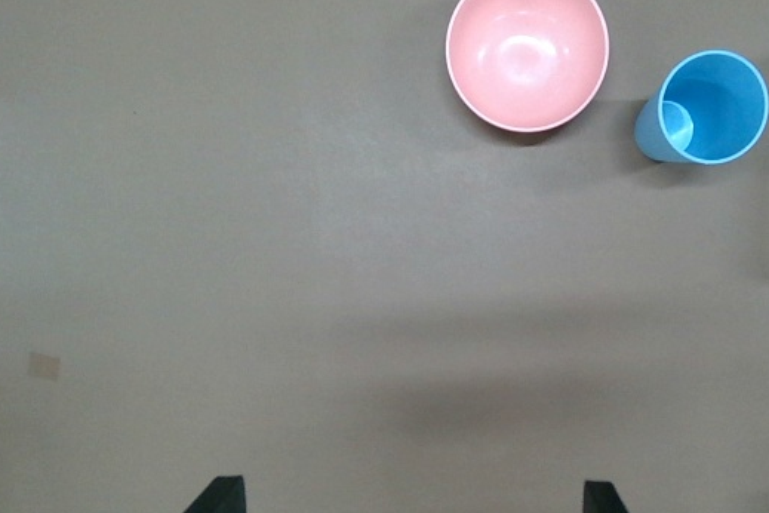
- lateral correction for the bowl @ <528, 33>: right
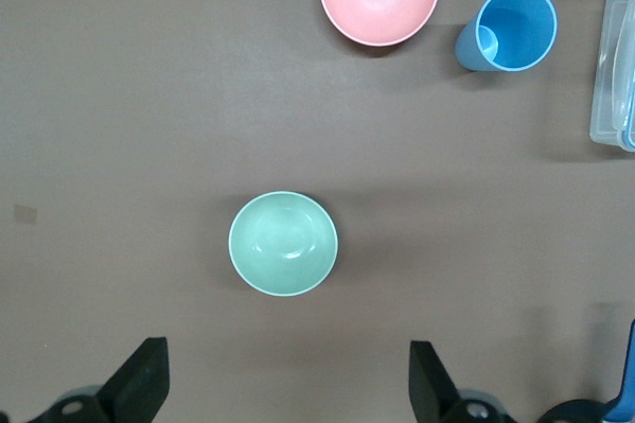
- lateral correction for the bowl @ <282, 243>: left
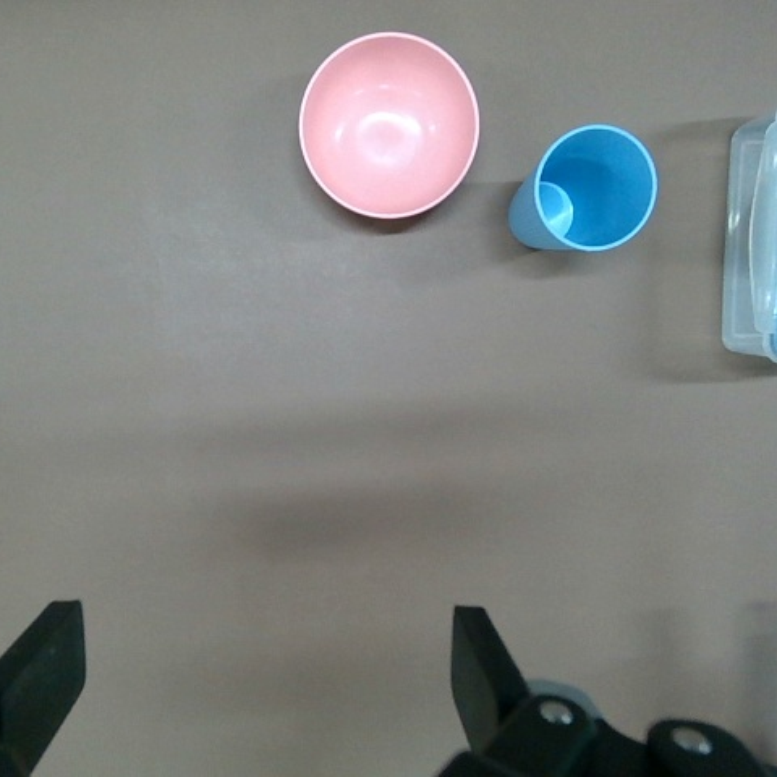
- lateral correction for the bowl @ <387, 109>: right
